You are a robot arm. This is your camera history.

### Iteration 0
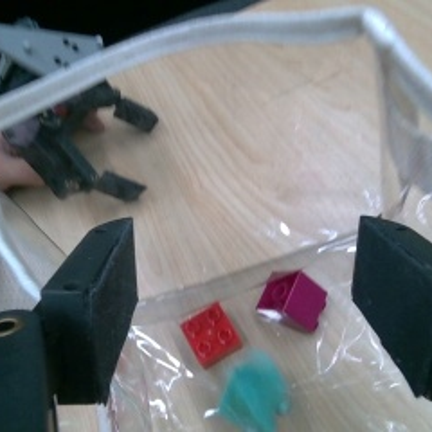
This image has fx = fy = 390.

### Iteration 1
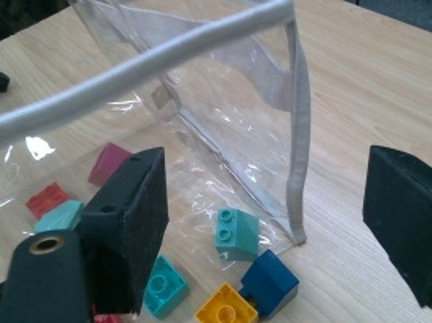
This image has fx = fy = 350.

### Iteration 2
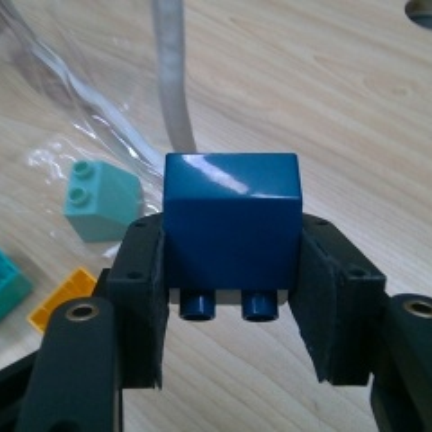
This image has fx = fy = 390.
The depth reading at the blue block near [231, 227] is nine centimetres.
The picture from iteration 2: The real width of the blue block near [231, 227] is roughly three centimetres.
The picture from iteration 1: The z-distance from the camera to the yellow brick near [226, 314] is twenty-four centimetres.
